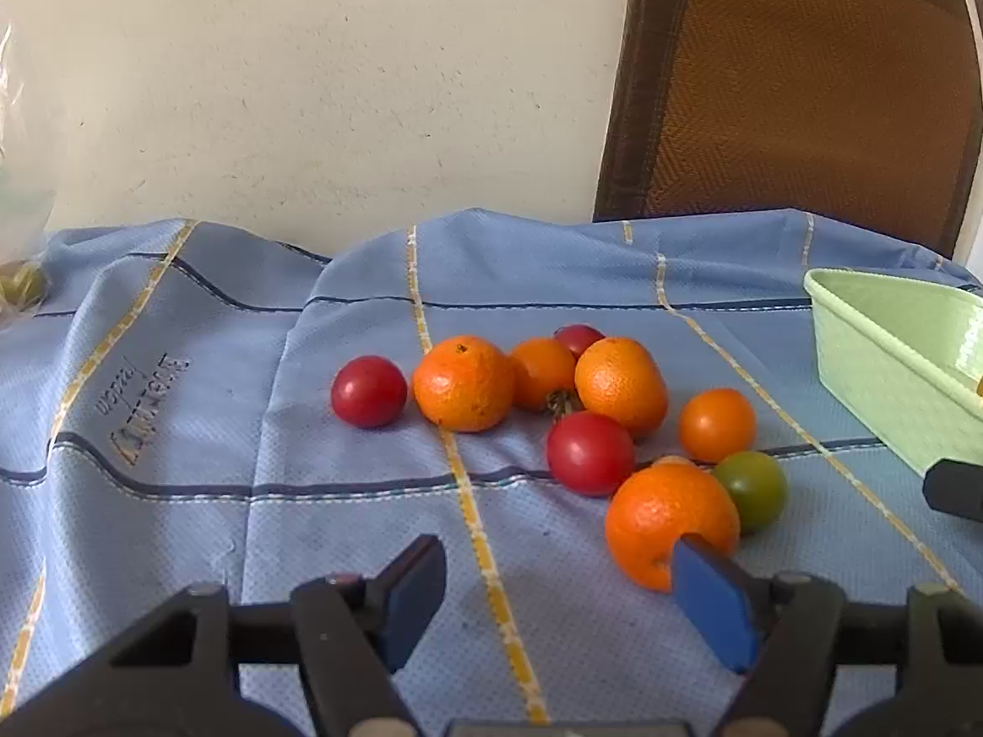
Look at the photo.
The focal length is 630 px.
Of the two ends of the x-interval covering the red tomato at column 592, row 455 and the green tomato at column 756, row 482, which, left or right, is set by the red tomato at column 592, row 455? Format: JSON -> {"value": "left"}
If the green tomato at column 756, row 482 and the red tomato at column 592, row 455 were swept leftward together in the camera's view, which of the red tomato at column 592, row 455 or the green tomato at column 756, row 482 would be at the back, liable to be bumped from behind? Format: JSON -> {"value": "the green tomato"}
